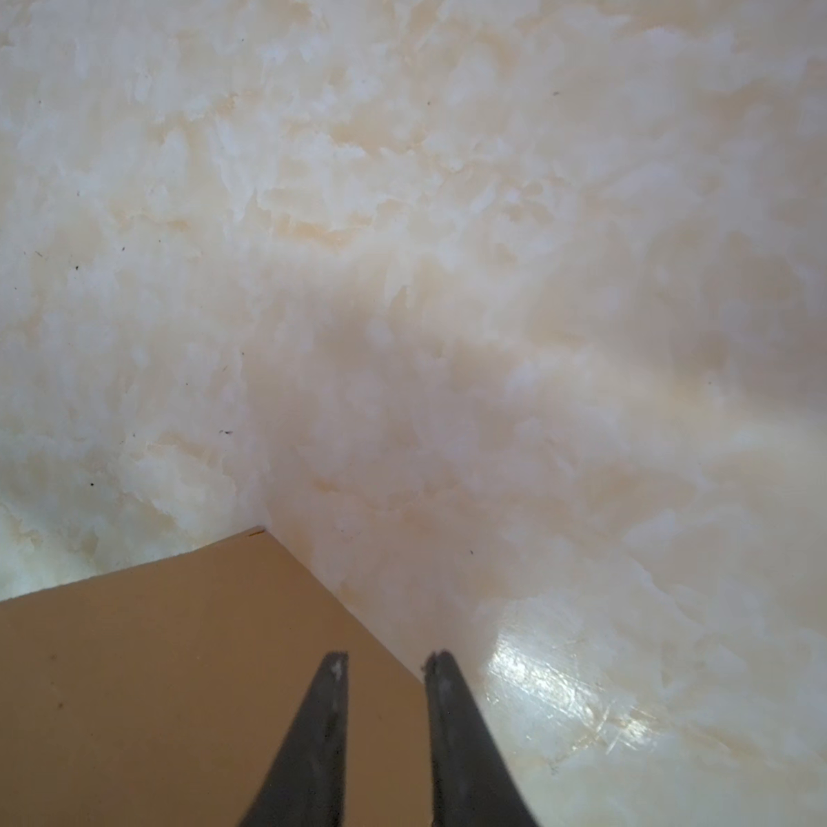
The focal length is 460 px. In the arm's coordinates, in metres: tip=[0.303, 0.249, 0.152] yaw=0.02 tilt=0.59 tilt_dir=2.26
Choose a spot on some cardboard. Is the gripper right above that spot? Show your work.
Cardboard: pixel (49, 715)
Spot straight below the gripper: (493, 521)
Error right in the picture ≈ -0.102 m
Error up in the picture ≈ -0.030 m
Picture right, in the arm's axes = (cos(yaw), sin(yaw)) = (cos(0.02), sin(0.02)) = (1.000, 0.020)
Picture up, in the arm's axes = (-sin(yaw), cos(yaw)) = (-0.020, 1.000)
Move = error right × picture right + error up × picture up = -0.102 × (1.000, 0.020) + (-0.030) × (-0.020, 1.000) = (-0.101, -0.032) m
Goal = tip + move = (0.303, 0.249) + (-0.101, -0.032) = (0.202, 0.217) m
Distance to move = √((-0.101)² + (-0.032)²) = 0.106 m
Lined up (within 0.02 m)? 0.106 ≥ 0.02, so no
